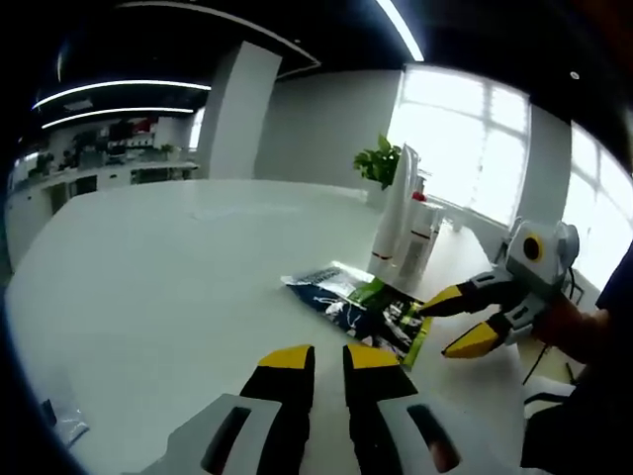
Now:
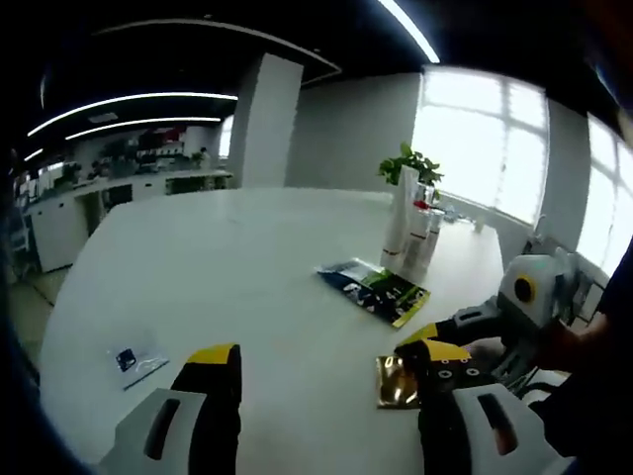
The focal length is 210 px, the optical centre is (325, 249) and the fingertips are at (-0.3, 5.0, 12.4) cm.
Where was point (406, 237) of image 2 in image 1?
[405, 236]
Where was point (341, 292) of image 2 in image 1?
[322, 314]
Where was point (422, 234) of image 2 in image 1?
[426, 232]
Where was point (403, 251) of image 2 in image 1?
[397, 255]
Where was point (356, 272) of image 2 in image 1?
[339, 283]
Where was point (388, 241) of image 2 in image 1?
[380, 242]
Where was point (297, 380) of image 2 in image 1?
out of view
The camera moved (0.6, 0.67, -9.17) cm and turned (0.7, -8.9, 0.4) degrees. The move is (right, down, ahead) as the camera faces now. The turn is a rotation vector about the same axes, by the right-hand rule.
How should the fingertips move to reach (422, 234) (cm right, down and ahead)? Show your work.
Match in image 1: (426, 232)
Lens distortion: small
With the camera's turn undone = (426, 232) rotated by (-0.7, 8.9, -0.4) degrees = (470, 232)
Disparity in x = 470 - 422 = 48 px
Pixels from centre = 470 - 325 = 145 px
Depth = (focal length × move right - pixels from centre × move ahead) / disparity = (210 × 0.6 - 145 × (-9.17)) / 48 = (126 - (-1329.65)) / 48 = 1455.65 / 48 = 30.3 cm
Right of the camera ≈ 15.2 cm
Down from the camera ≈ -2.4 cm
From the fingertips = (right, down, depth) - fingertips = (15.2, -2.4, 30.3) - (-0.3, 5.0, 12.4) = (15.5, -7.4, 17.9) cm
Is that point where the fingertips would close? no
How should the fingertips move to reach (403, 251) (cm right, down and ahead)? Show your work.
Match in image 1: (397, 255)
Lens distortion: small
With the camera's turn undone = (397, 255) rotated by (-0.7, 8.9, -0.4) degrees = (436, 257)
Disparity in x = 436 - 403 = 33 px
Pixels from centre = 436 - 325 = 111 px
Depth = (focal length × move right - pixels from centre × move ahead) / disparity = (210 × 0.6 - 111 × (-9.17)) / 33 = (126 - (-1017.87)) / 33 = 1143.87 / 33 = 34.7 cm
Right of the camera ≈ 13.4 cm
Down from the camera ≈ 0.5 cm
From the fingertips = (right, down, depth) - fingertips = (13.4, 0.5, 34.7) - (-0.3, 5.0, 12.4) = (13.7, -4.5, 22.3) cm
Is that point where the fingertips would close? no
